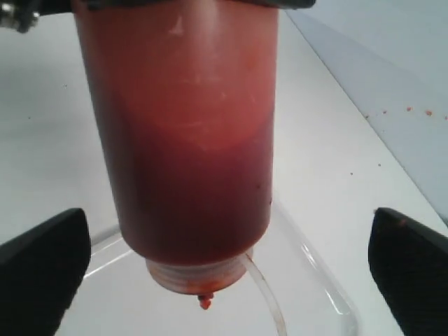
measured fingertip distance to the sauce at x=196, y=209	3 centimeters
